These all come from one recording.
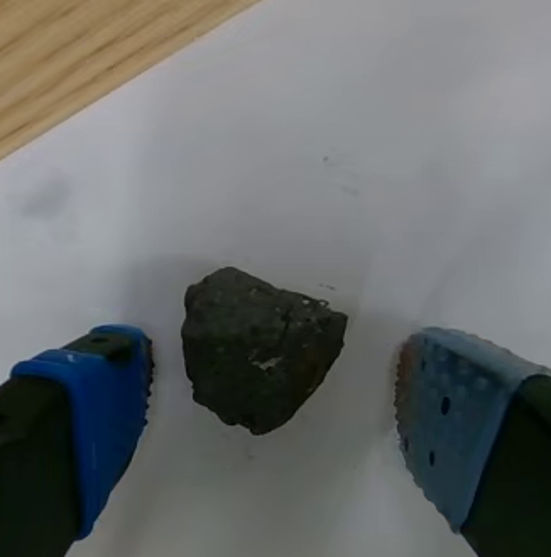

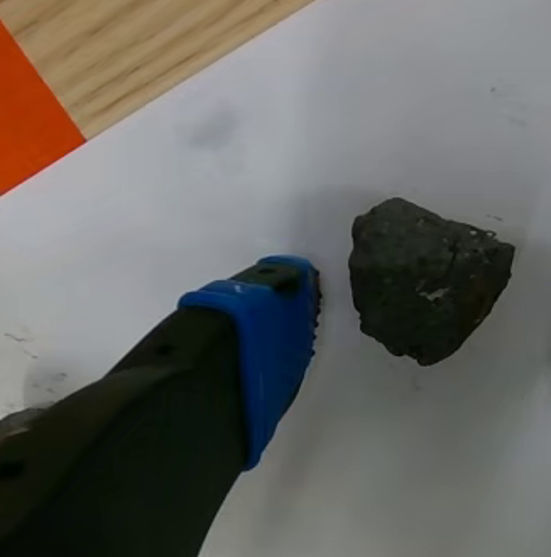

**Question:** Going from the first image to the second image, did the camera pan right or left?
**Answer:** left

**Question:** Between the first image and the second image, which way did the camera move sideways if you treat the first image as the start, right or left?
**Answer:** left

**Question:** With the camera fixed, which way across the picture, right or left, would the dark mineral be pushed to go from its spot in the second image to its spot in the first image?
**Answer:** left

